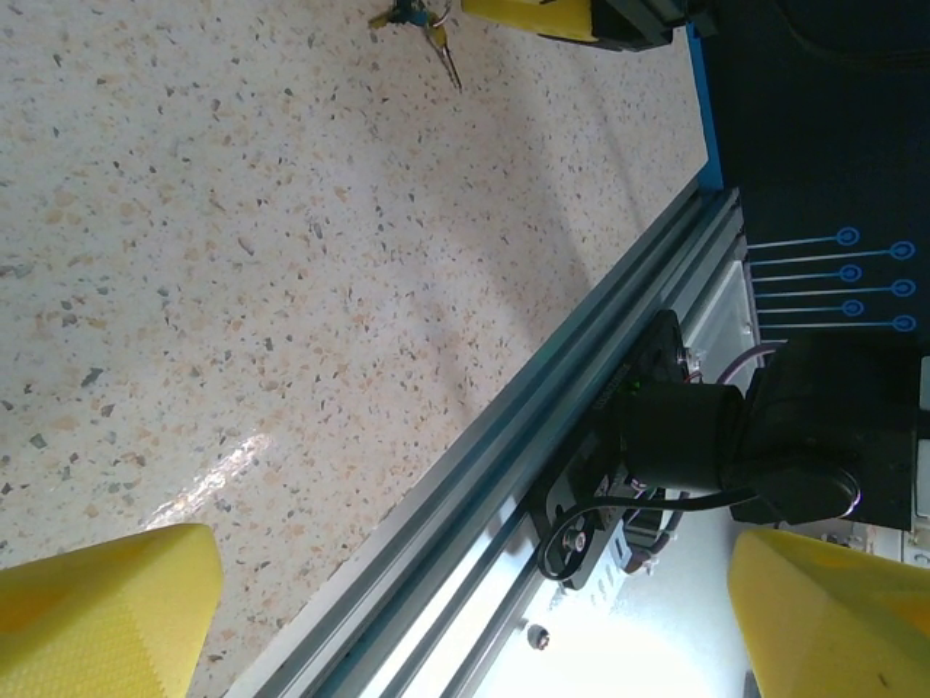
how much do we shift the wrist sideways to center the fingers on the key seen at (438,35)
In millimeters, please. 16 to the left
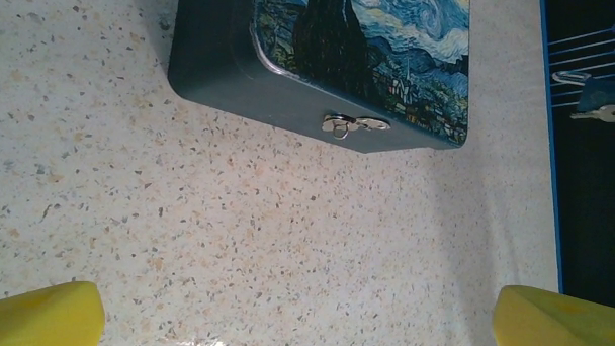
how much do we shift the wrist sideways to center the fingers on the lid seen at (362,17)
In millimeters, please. 30 to the right
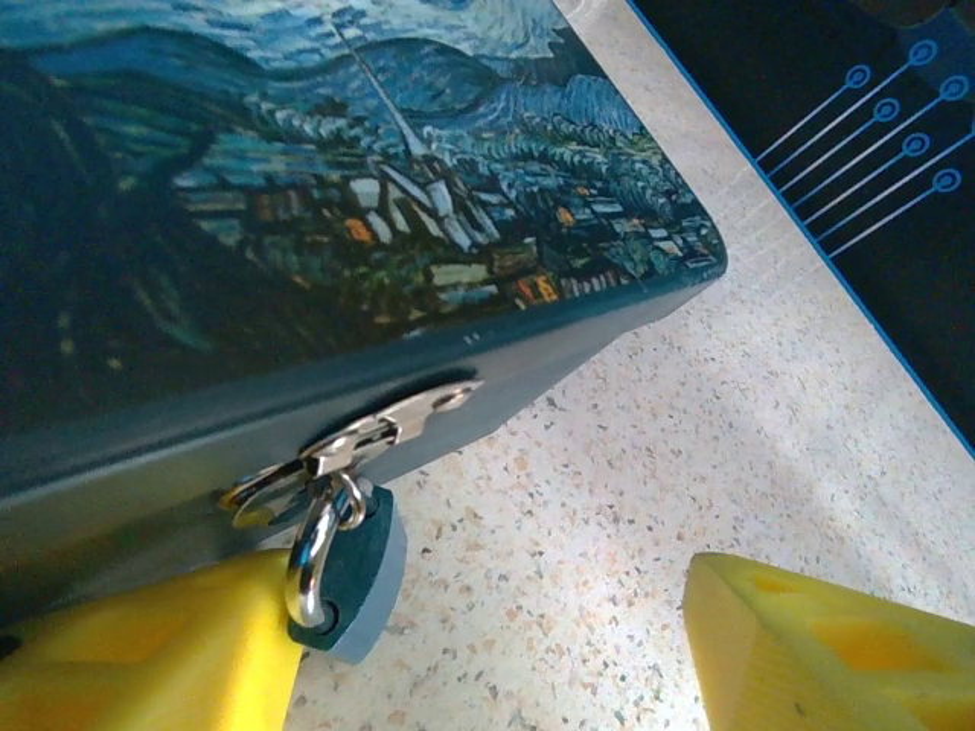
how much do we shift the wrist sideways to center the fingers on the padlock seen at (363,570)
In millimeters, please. 21 to the left
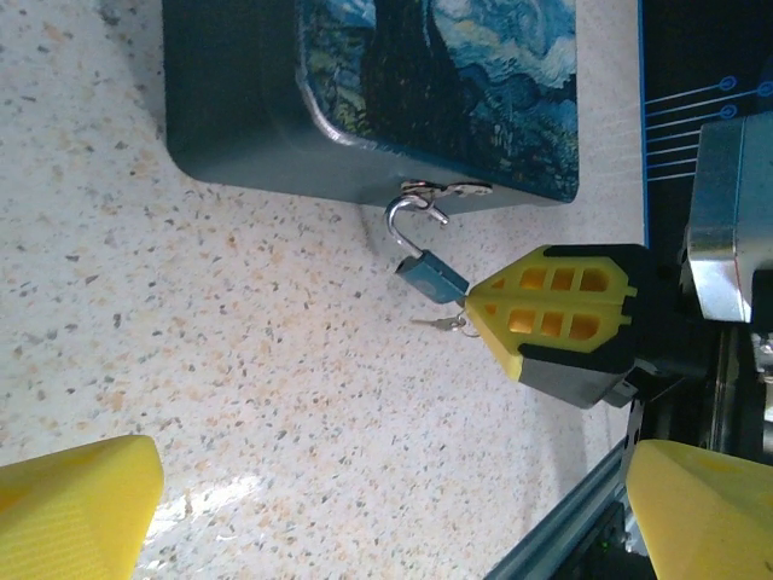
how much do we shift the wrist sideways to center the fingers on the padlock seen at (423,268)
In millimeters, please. 12 to the right
